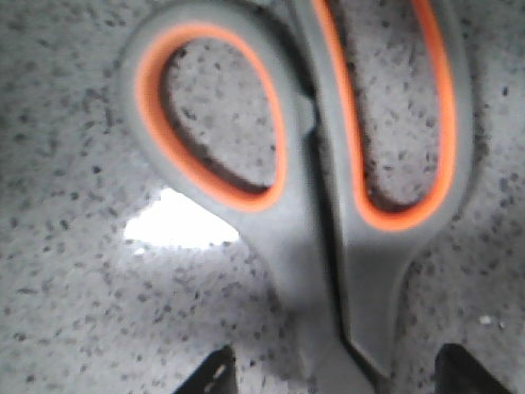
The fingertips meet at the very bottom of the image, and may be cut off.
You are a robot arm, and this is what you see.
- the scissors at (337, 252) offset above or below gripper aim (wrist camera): 2.4 centimeters up
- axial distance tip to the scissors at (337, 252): 2.0 centimeters
